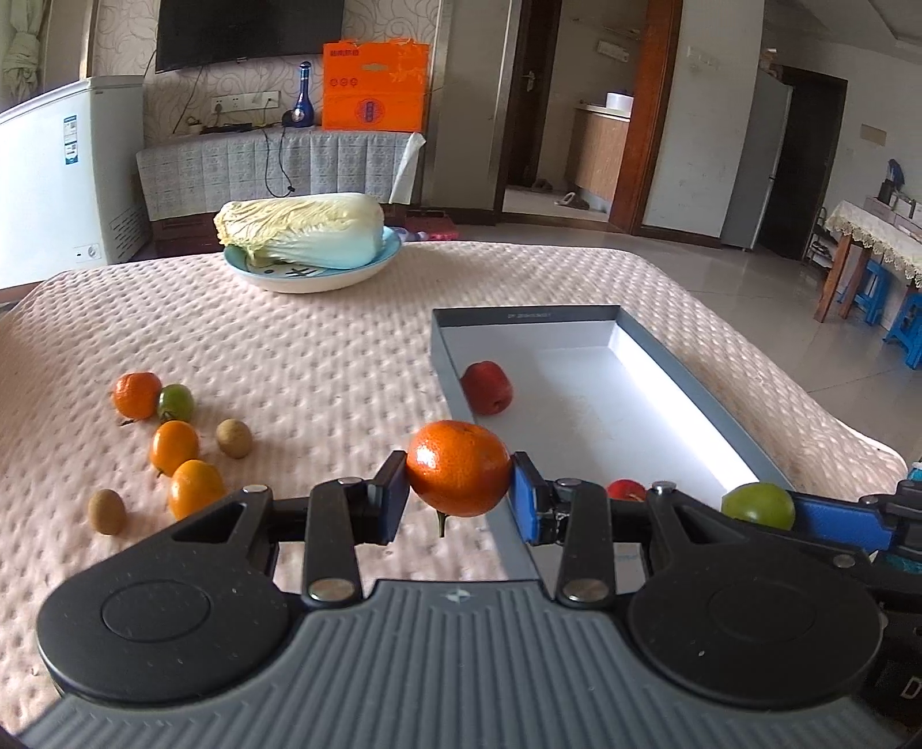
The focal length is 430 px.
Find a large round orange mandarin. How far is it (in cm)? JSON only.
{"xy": [459, 466], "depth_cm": 13.0}
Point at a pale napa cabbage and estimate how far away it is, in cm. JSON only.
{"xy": [334, 230], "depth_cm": 40.9}
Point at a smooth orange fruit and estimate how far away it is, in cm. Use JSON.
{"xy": [196, 484], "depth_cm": 18.3}
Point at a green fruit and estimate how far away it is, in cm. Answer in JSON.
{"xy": [760, 503], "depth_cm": 10.8}
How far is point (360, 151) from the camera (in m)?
1.511
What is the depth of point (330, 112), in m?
1.422
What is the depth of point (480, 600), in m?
0.056
